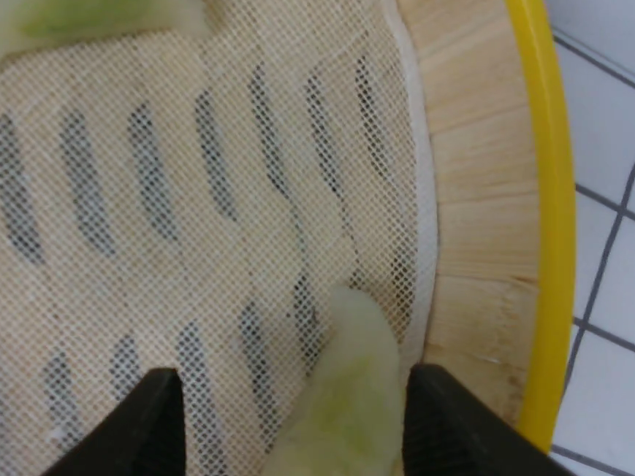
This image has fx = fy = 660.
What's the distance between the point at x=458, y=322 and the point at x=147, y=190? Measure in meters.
My estimate is 0.076 m.

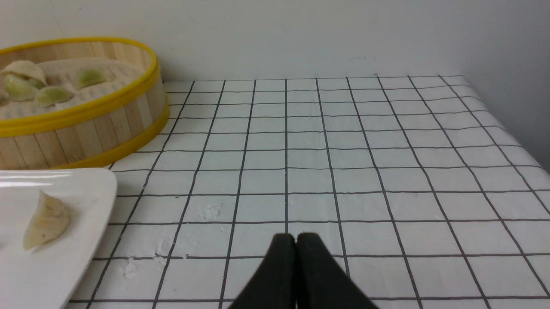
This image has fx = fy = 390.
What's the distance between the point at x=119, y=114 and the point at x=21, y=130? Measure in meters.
My estimate is 0.092 m.

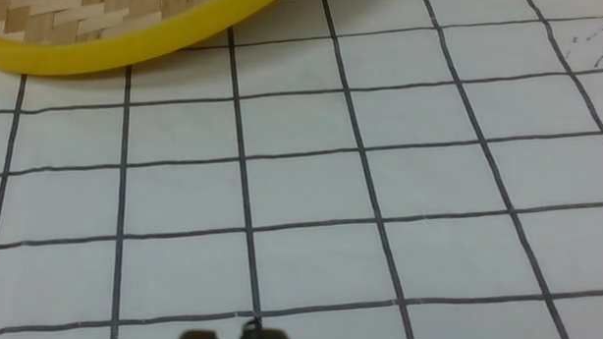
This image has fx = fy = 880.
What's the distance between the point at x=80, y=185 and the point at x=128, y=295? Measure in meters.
My estimate is 0.061 m.

